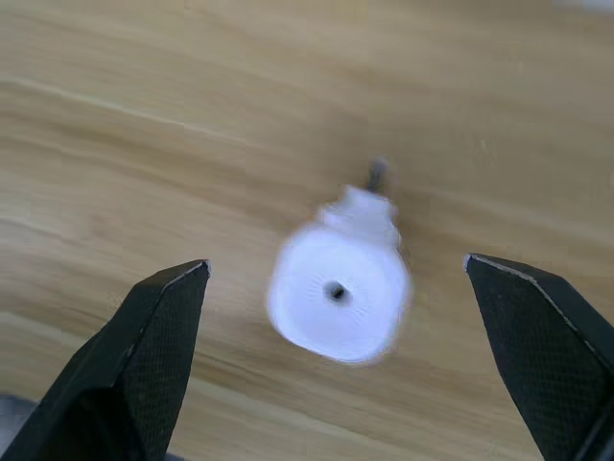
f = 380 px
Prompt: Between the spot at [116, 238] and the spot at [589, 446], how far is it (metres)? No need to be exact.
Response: Roughly 0.22m in a straight line.

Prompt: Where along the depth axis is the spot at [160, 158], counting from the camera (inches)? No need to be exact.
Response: I'd say 8in.

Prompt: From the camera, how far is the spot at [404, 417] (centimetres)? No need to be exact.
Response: I'd say 19cm.

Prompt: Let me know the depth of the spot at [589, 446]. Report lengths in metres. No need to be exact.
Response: Roughly 0.06m from the viewpoint.

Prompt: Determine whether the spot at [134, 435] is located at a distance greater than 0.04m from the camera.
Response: yes

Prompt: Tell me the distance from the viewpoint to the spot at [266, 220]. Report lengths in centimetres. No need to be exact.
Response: Close to 20cm.

